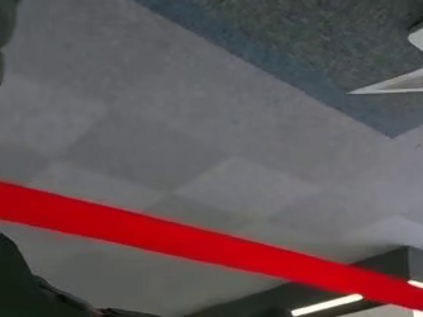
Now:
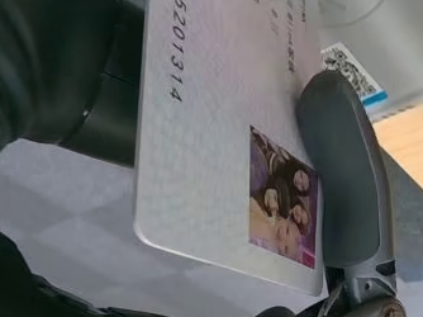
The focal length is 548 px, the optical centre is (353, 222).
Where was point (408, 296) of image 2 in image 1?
[397, 152]
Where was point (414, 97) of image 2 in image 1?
out of view
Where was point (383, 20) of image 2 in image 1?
out of view
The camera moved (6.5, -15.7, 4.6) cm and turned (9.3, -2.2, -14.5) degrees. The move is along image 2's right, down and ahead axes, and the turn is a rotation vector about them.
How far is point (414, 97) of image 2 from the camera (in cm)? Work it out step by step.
In image 1: out of view, so can't triangulate
Estimated depth: about 16.7 cm
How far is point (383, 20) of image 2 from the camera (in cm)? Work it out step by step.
In image 1: out of view, so can't triangulate
Estimated depth: about 14.5 cm
